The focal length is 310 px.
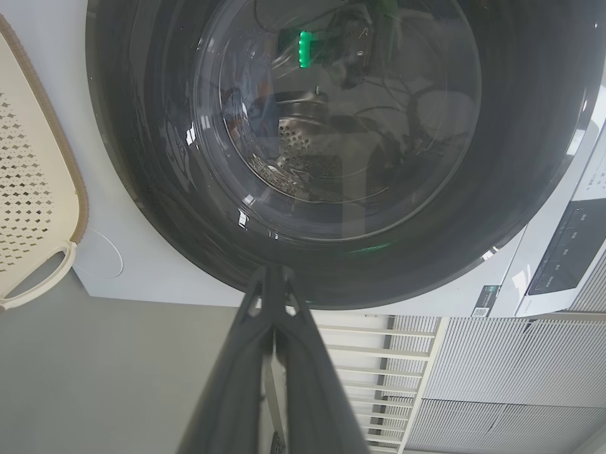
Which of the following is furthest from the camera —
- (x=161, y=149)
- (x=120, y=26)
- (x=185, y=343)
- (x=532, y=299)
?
(x=185, y=343)

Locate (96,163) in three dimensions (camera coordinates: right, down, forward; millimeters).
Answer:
(-264, -81, 376)

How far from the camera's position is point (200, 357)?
40.44 inches

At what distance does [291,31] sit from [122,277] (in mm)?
444

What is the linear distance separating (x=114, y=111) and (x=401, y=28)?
0.970ft

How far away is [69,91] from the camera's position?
1.063 feet

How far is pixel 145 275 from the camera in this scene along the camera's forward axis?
0.485 metres

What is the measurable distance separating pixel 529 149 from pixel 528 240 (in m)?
0.136

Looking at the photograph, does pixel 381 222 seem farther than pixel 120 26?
Yes

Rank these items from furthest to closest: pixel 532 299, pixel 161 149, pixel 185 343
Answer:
1. pixel 185 343
2. pixel 532 299
3. pixel 161 149

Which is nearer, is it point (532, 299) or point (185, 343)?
point (532, 299)

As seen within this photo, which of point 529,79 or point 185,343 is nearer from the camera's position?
point 529,79

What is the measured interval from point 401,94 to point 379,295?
236 mm

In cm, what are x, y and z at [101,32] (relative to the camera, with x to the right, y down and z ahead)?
(-18.1, -17.7, 25.7)

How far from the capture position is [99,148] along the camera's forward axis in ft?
1.193

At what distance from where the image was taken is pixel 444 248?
36.0cm

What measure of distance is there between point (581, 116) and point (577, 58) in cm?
4.6

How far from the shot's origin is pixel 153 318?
76.5cm

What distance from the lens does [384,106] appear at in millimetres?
332

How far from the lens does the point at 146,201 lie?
0.352 m

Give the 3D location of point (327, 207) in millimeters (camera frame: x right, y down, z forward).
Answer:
(32, -25, 401)

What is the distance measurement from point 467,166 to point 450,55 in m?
0.109

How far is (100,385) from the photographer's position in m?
0.587
